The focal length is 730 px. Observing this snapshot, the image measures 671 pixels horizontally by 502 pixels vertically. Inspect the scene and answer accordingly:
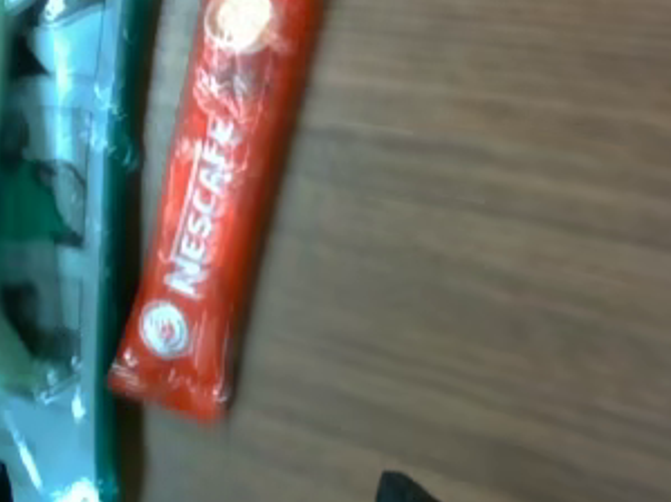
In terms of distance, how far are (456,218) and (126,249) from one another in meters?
0.091

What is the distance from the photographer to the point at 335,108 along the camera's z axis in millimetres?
189

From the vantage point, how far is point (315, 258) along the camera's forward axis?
192 mm

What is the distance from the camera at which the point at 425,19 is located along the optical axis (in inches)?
7.18

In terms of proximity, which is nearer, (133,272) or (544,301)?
(544,301)

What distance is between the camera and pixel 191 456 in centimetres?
20.4

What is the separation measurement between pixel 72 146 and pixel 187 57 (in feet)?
0.134

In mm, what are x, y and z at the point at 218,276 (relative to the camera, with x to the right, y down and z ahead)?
(-31, 7, 189)

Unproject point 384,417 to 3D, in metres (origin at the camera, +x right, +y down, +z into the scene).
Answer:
(0.012, 0.042, 0.190)

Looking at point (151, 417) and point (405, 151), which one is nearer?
point (405, 151)

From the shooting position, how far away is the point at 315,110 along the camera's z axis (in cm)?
19.0

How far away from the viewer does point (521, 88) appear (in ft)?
0.584

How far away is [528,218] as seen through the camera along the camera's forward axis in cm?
17.9

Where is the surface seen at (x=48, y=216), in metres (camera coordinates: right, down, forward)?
(-0.081, -0.010, 0.197)

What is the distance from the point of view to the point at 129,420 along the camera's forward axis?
209 mm

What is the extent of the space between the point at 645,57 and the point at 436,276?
0.214 feet

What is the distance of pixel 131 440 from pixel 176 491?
0.020 meters

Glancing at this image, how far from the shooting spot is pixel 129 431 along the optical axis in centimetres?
20.9

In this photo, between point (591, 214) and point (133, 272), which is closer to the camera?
point (591, 214)

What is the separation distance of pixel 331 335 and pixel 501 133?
0.211 feet

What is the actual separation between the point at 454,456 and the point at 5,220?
0.140 m
